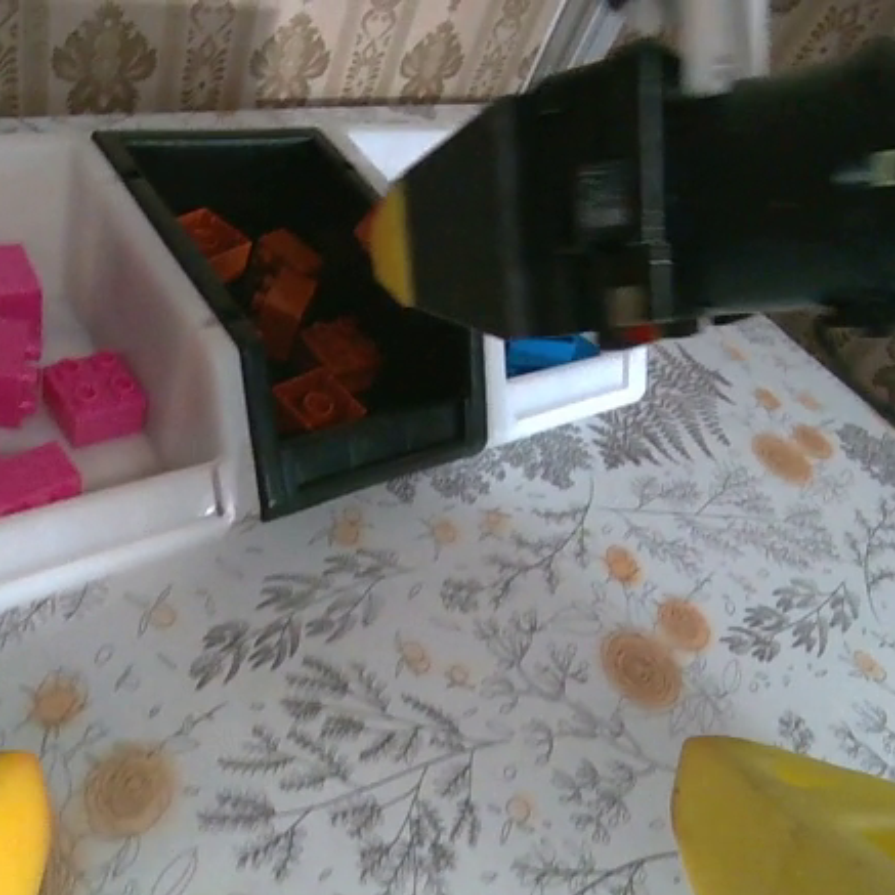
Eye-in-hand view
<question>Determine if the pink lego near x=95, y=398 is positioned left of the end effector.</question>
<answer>Yep</answer>
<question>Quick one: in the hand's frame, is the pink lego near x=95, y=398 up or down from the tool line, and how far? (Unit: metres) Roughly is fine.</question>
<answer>Go 0.03 metres down.</answer>
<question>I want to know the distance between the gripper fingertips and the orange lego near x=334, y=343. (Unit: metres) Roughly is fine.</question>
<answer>About 0.31 metres straight-line.</answer>
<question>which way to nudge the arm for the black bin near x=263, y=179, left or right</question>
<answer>Left, no doubt.</answer>
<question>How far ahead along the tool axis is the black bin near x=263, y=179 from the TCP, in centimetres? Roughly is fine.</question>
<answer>35 centimetres or so.</answer>
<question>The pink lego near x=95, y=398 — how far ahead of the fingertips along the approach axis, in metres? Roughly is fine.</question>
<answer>Estimated 0.23 metres.</answer>
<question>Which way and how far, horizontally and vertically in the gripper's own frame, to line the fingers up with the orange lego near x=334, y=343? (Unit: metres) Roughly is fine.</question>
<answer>It's 0.01 metres left and 0.03 metres down.</answer>
